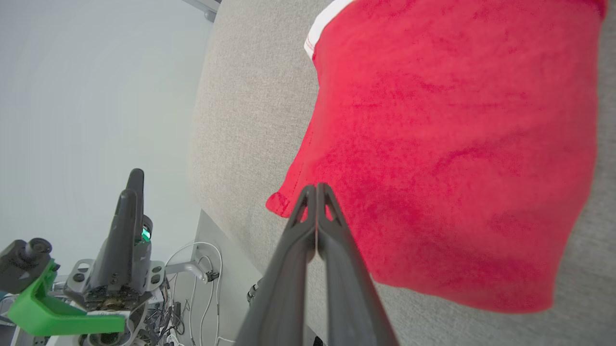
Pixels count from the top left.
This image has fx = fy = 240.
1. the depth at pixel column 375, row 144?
12.6 centimeters
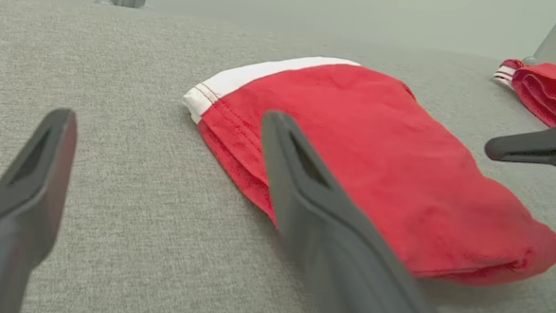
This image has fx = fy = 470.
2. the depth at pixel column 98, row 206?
22.4 centimeters
